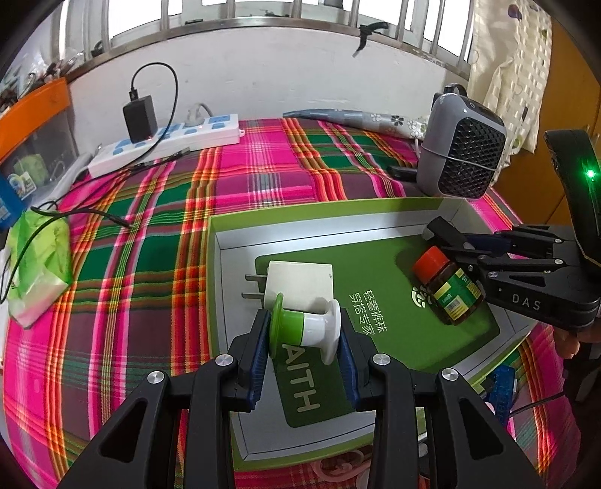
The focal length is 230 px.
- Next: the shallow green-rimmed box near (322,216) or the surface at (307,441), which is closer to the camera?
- The surface at (307,441) is nearer the lens.
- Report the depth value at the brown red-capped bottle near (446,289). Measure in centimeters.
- Approximately 13.7 cm.
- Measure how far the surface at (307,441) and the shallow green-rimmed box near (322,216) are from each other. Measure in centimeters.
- 14.7 cm or so.
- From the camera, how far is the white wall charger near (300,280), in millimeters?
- Somewhere near 134 mm.
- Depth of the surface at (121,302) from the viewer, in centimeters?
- It's 13.3 cm away.
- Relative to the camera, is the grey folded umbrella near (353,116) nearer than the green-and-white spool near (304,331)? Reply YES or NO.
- NO
